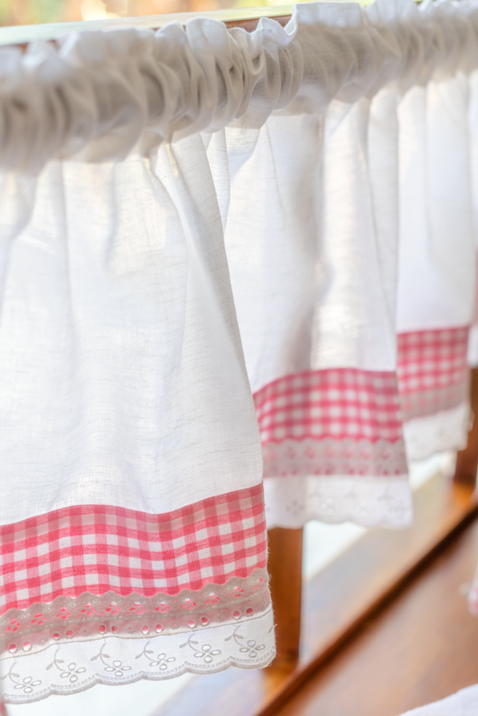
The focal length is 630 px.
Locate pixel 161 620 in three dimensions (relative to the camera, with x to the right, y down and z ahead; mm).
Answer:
(-66, 225, 541)

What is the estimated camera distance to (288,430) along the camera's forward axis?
709mm

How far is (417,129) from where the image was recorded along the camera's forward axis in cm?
72

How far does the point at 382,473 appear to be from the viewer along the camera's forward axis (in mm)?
699

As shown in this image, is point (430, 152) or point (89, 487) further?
point (430, 152)

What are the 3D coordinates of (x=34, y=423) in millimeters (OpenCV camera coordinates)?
(-157, 50, 485)

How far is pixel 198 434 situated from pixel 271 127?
29 centimetres

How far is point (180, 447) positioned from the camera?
0.53m

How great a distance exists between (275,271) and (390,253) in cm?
13

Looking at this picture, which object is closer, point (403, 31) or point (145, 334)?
point (145, 334)

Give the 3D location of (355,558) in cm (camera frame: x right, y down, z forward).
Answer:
(21, 36, 113)

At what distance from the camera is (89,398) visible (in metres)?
0.51

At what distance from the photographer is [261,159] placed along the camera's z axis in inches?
22.9

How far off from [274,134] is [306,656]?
749 mm

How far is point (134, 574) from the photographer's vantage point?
1.78 feet

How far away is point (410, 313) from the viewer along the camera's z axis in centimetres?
81

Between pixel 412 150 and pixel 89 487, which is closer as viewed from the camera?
pixel 89 487

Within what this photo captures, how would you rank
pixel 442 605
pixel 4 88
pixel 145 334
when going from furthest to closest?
pixel 442 605 > pixel 145 334 > pixel 4 88

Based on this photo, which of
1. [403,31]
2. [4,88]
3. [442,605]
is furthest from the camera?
[442,605]

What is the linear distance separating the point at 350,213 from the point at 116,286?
0.92 feet

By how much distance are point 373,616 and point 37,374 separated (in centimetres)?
79

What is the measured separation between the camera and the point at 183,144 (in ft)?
1.61

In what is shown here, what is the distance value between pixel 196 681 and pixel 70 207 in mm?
714
